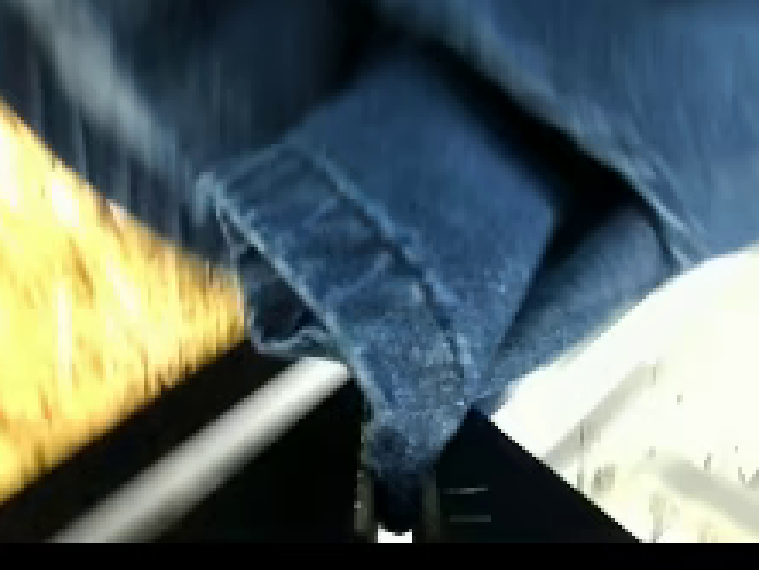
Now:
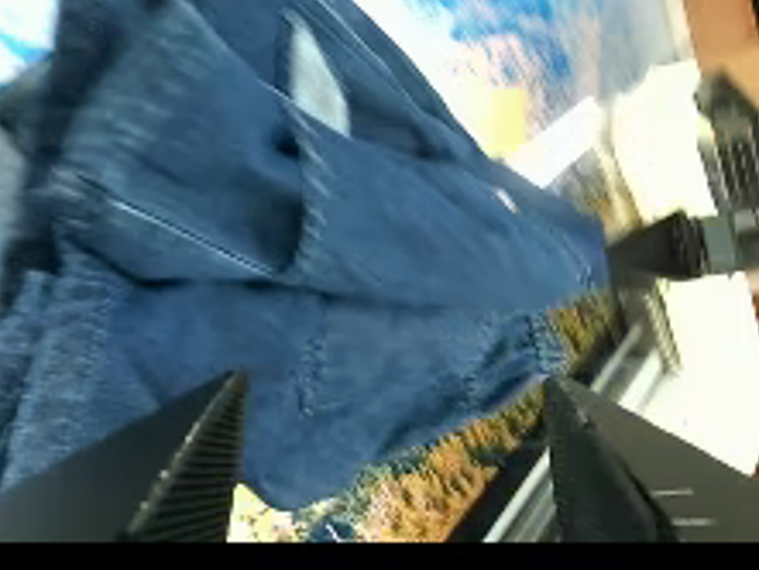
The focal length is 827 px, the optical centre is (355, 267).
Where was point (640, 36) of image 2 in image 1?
out of view
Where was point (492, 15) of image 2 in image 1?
out of view
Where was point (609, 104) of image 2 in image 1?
out of view
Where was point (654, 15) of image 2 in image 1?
out of view
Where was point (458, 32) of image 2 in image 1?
out of view
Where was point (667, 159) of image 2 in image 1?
out of view
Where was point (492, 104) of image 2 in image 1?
out of view
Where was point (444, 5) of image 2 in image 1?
out of view
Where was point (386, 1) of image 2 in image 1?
out of view
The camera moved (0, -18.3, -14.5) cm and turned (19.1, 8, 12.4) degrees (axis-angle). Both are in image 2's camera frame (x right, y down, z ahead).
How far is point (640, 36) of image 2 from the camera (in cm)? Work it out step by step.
Match in image 1: out of view, so can't triangulate
Estimated depth ~ 106.7 cm
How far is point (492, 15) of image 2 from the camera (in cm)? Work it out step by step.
Match in image 1: out of view, so can't triangulate
Estimated depth ~ 77.5 cm
